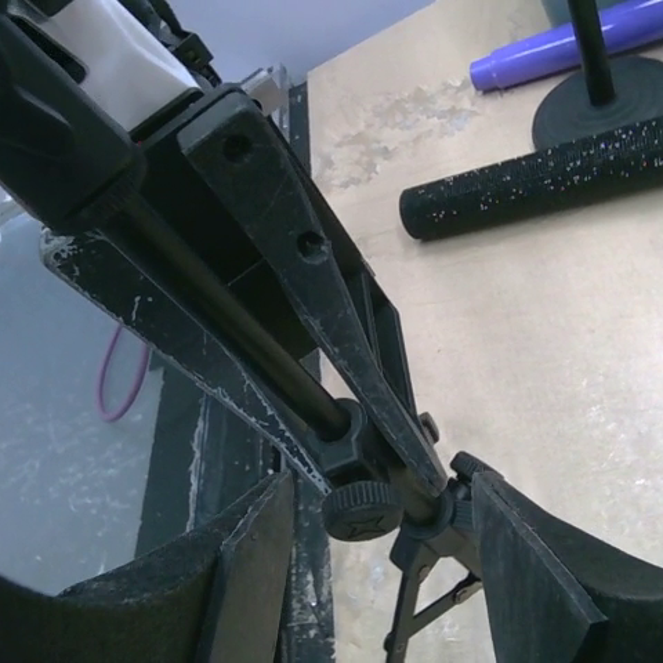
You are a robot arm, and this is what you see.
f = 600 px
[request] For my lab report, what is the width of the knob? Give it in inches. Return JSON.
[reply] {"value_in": 0.8}
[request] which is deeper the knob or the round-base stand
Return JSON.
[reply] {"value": "round-base stand"}
